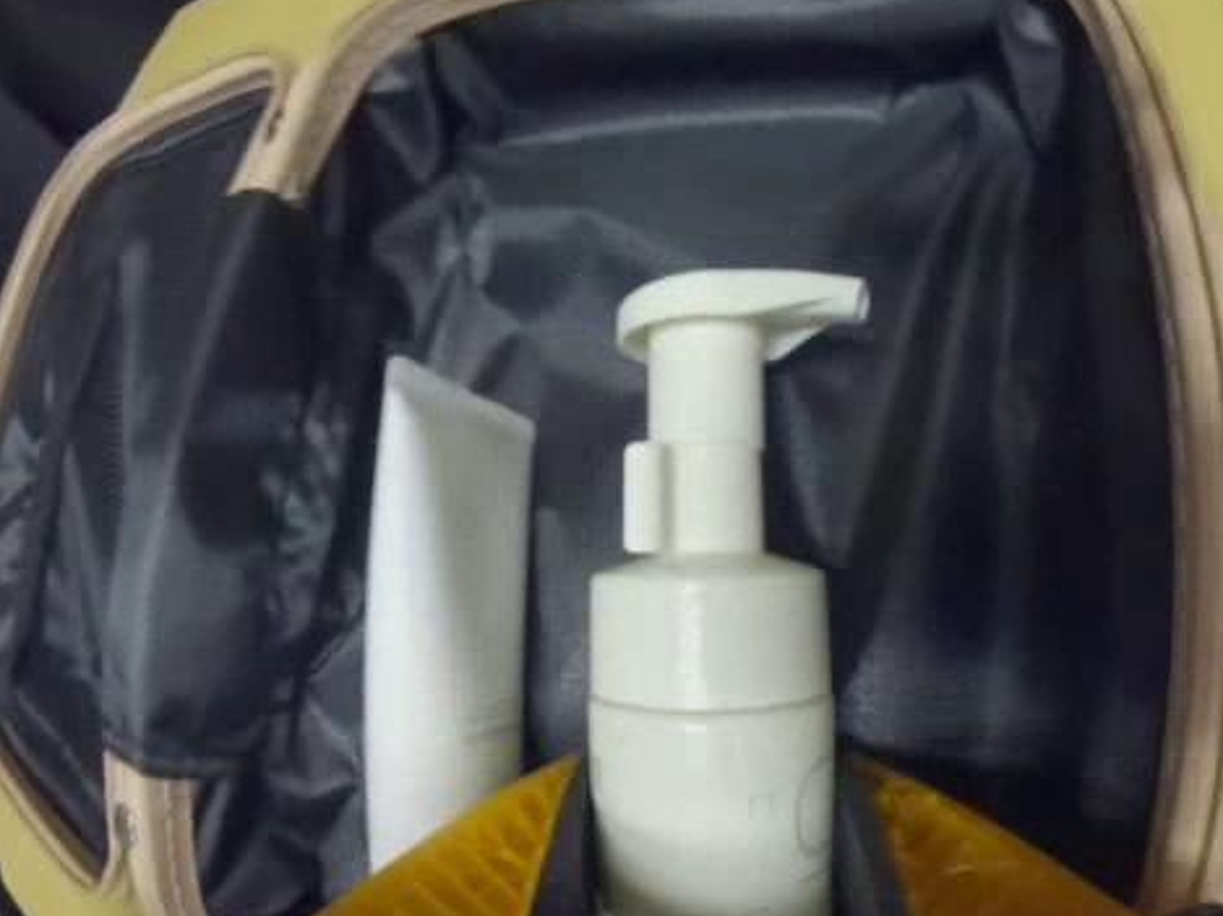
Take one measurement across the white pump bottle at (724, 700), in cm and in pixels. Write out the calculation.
Real size ~ 3.7 cm
Edges: (590, 693), (832, 706)
Size in the image = sqrt((832 - 590)**2 + (706 - 693)**2) = 242 px
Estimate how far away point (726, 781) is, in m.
0.116
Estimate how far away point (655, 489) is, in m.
0.135
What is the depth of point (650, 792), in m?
0.117
